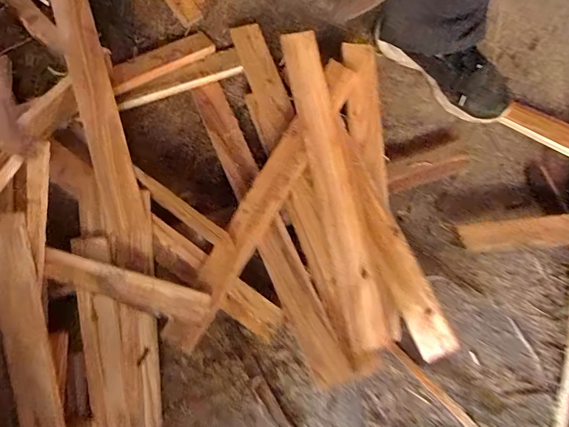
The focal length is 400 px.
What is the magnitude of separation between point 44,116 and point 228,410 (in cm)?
52.3

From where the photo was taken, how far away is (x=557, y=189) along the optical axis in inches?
27.42

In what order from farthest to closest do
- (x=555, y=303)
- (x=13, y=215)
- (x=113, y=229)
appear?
(x=555, y=303) > (x=113, y=229) > (x=13, y=215)

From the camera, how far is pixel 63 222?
614mm

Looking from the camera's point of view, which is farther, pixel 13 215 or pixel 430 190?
pixel 430 190

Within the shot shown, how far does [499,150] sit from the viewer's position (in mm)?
718

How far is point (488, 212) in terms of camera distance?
68.6cm

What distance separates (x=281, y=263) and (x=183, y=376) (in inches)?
9.50

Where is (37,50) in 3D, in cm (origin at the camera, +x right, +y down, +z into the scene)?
(-47.5, -31.3, 73.4)

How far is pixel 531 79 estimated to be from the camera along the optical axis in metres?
0.764

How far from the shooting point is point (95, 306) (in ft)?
1.877

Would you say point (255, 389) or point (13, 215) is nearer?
point (13, 215)

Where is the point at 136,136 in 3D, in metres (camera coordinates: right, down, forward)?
(-0.266, -0.138, 0.696)

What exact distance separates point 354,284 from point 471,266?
0.741ft

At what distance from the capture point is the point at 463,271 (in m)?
0.672

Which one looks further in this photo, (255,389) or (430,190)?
(430,190)

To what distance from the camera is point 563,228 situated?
68.3 cm

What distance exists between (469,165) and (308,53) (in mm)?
339

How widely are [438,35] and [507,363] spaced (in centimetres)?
52.6

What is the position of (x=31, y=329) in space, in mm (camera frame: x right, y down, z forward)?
(-326, 148, 490)

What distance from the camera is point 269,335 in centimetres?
60.1

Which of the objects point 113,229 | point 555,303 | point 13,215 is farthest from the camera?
point 555,303

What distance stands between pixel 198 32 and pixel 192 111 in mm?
158
